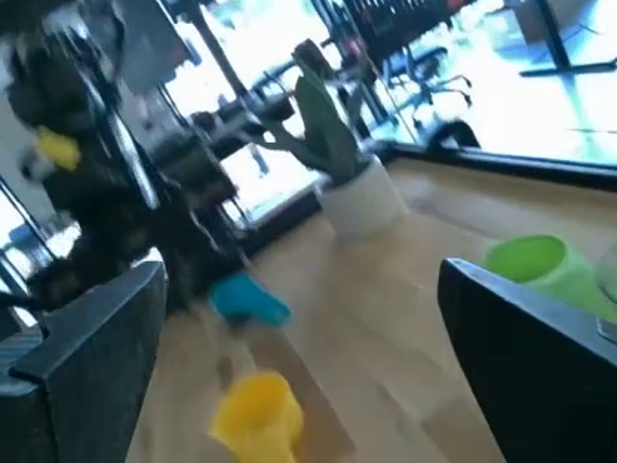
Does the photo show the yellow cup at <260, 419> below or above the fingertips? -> below
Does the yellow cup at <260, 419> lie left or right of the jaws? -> left
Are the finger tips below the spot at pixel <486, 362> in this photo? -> no
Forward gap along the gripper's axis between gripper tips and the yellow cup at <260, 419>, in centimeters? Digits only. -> 21
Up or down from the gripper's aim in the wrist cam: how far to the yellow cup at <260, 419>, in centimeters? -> down by 25
